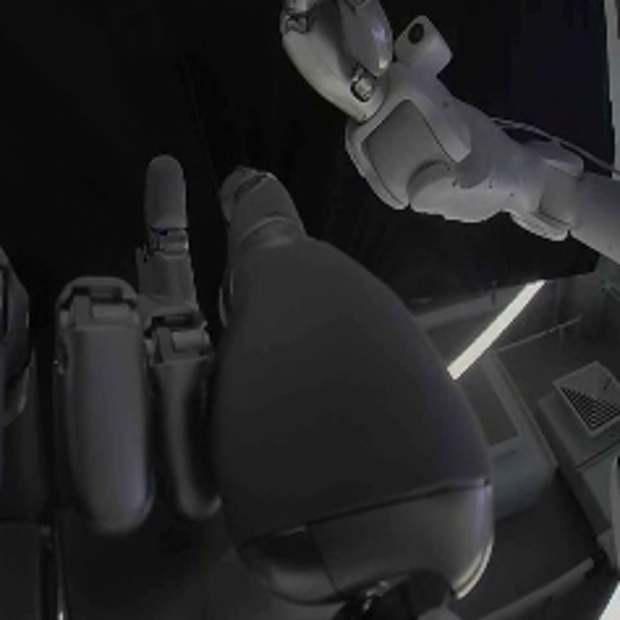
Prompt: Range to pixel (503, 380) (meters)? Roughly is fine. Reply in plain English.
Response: Looking through the camera, pixel (503, 380) is about 2.50 m away.

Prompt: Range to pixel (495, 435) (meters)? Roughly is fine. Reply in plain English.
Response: Looking through the camera, pixel (495, 435) is about 2.26 m away.

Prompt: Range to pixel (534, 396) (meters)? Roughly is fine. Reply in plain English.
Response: Looking through the camera, pixel (534, 396) is about 2.46 m away.

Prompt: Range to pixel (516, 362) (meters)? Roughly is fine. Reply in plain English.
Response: Looking through the camera, pixel (516, 362) is about 2.69 m away.

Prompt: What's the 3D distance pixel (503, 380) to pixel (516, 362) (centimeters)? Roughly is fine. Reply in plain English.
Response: The straight-line distance between pixel (503, 380) and pixel (516, 362) is 31 cm.

